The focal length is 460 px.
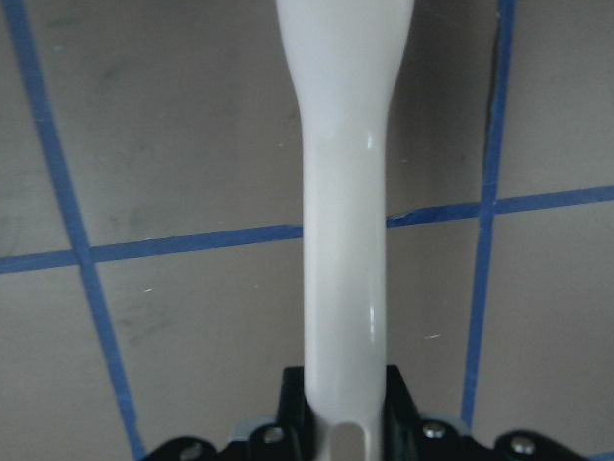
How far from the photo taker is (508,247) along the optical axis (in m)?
0.289

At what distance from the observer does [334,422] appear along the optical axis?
13.1cm

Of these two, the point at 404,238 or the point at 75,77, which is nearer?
the point at 75,77

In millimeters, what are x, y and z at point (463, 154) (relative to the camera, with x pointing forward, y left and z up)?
(260, -89, 43)

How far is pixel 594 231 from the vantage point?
0.955ft

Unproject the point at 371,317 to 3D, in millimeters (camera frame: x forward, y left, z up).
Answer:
(132, -18, -25)

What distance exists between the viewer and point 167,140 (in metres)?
0.241

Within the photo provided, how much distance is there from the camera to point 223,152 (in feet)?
0.809

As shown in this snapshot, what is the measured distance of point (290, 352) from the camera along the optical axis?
304 mm

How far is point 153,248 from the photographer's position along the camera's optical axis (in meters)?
0.264

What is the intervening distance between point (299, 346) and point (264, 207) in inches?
3.96

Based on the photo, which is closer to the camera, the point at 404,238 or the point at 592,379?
the point at 404,238

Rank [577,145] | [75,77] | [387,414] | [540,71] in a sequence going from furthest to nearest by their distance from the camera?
[577,145]
[540,71]
[75,77]
[387,414]

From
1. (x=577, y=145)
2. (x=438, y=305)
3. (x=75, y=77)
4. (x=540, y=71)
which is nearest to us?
(x=75, y=77)

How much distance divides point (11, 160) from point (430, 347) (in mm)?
276

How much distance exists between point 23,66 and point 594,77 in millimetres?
298

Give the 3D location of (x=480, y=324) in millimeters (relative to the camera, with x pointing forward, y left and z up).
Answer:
(311, -118, -64)

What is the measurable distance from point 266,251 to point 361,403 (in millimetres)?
150

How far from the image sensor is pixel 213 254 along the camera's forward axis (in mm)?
270

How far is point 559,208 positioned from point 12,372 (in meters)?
0.355

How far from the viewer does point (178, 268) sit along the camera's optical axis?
0.271 metres

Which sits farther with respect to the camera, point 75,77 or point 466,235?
point 466,235

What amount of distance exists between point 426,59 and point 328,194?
145 mm
